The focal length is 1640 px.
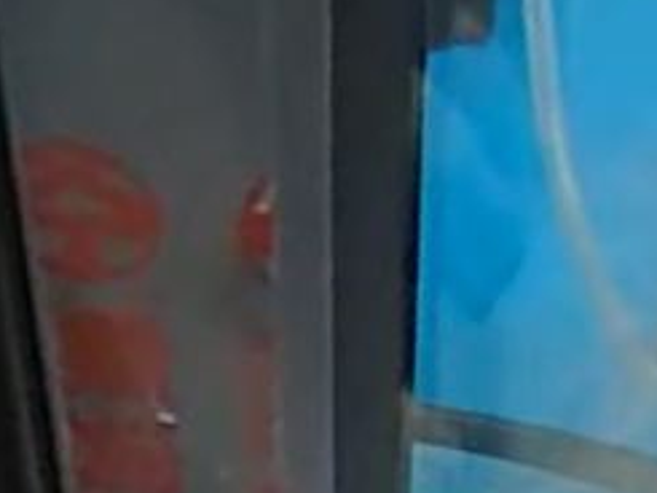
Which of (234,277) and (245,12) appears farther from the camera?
(234,277)

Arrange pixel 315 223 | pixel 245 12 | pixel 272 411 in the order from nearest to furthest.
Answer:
pixel 245 12
pixel 315 223
pixel 272 411

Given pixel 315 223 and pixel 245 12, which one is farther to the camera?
pixel 315 223

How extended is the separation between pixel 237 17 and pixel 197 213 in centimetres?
3.4

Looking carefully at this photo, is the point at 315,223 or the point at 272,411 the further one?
the point at 272,411

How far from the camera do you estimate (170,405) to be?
249mm

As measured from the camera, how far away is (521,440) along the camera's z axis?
545 millimetres

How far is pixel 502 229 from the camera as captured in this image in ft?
1.991

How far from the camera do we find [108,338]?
243 mm

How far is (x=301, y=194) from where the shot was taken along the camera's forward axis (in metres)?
0.218

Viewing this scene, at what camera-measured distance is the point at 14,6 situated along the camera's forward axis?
0.206 m

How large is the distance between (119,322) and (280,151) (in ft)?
0.142

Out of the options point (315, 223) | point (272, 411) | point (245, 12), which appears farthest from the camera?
point (272, 411)

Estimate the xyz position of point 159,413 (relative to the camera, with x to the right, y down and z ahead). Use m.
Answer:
(-0.026, 0.025, 0.251)

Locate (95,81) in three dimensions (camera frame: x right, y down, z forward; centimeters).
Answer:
(-3.0, -2.1, 21.1)

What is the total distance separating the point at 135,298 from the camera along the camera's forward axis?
23.7 cm

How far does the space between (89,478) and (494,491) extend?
0.300 m

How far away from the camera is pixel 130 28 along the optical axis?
0.205 metres

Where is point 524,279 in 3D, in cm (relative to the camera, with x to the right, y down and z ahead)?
(7.3, 1.2, 60.9)

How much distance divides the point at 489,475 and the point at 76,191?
0.341 metres

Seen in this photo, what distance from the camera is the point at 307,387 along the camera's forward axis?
24.4cm

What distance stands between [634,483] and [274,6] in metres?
0.376

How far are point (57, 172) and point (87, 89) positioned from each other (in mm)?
17
